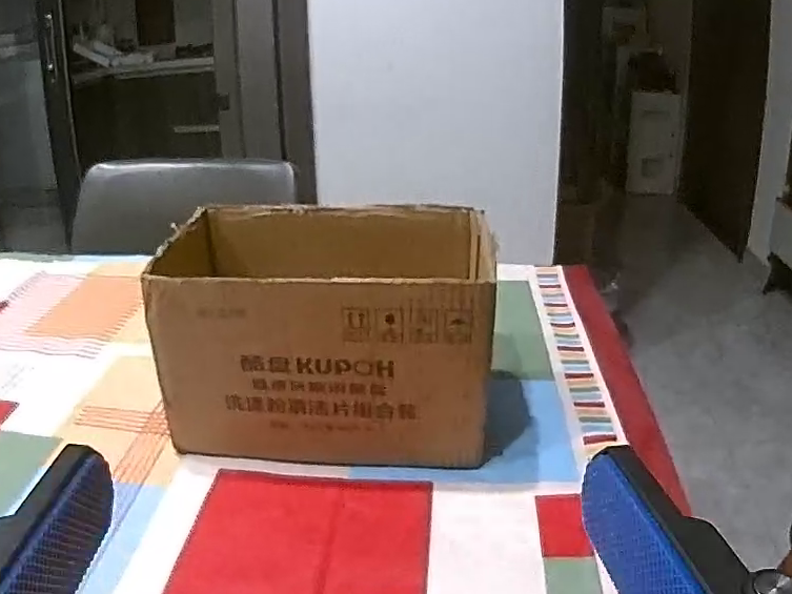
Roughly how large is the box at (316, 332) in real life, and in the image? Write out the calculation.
True size ≈ 23.0 cm
Edge pixels: (148, 326), (491, 339)
Size in pixels = √((491 - 148)² + (339 - 326)²) = 343 px
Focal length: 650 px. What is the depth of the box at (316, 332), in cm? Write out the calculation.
Depth = focal length × true size / size in pixels = 650 × 23.0 / 343 = 43.6 cm
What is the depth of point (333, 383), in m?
0.430
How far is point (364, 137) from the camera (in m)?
1.549
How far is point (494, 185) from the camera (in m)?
1.550
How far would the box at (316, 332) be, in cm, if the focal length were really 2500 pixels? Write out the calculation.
Depth = focal length × true size / size in pixels = 2500 × 23.0 / 343 = 167.6 cm
